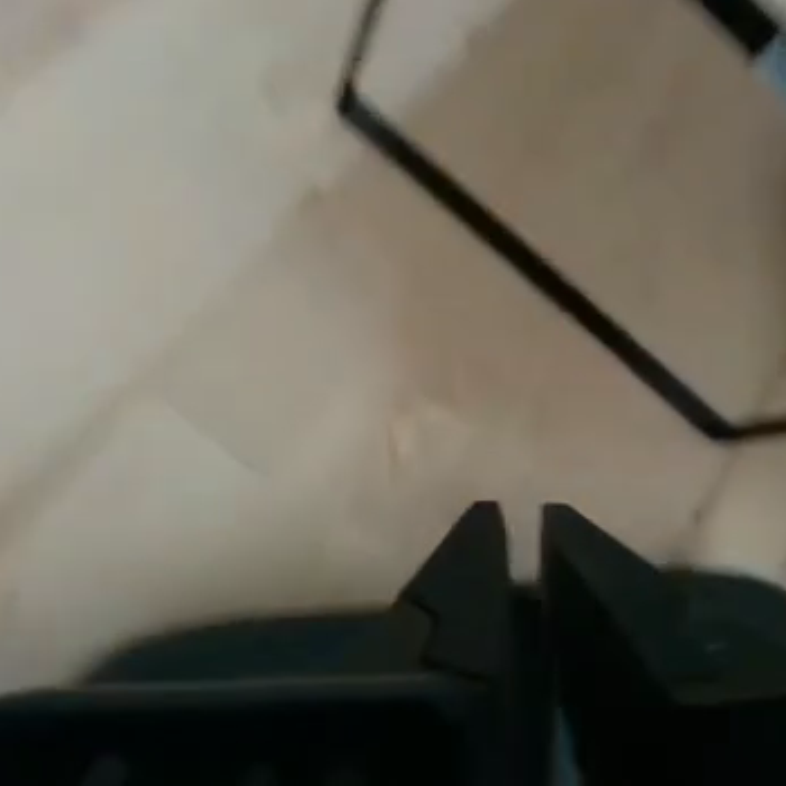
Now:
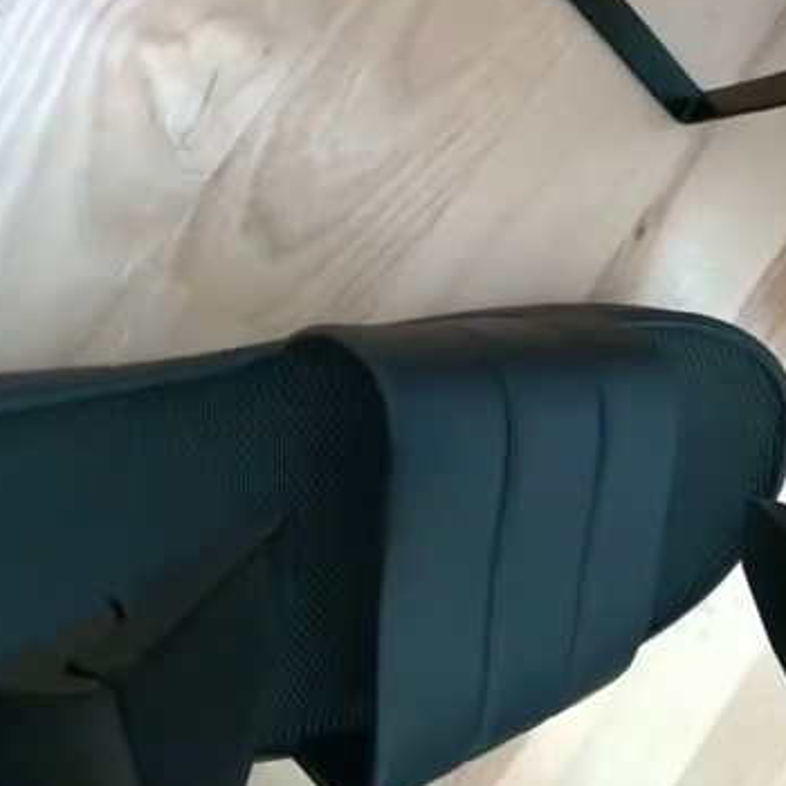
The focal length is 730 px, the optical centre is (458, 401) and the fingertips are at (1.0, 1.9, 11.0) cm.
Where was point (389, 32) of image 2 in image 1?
[530, 398]
